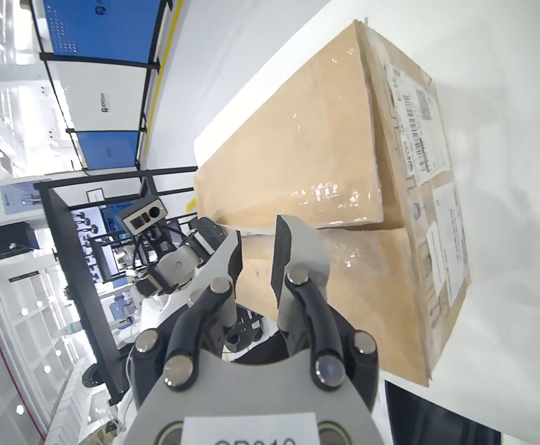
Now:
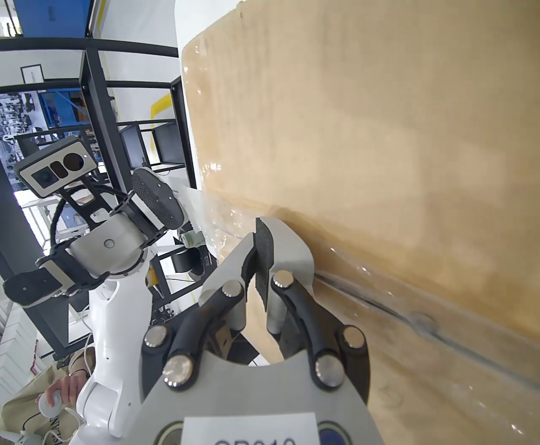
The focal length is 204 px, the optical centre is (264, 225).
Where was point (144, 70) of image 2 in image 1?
[180, 181]
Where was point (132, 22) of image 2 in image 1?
[169, 151]
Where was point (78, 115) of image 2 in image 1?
hidden
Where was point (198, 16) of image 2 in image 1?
[206, 149]
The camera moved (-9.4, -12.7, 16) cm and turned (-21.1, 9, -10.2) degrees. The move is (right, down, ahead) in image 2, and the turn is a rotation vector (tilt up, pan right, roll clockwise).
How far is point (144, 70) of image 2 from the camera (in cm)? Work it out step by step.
Same point in image 1: (180, 181)
Lens distortion: too large to triangulate
Depth ≈ 167.5 cm
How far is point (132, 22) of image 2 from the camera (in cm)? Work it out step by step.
Same point in image 1: (169, 151)
Lens distortion: too large to triangulate
Depth ≈ 152.4 cm
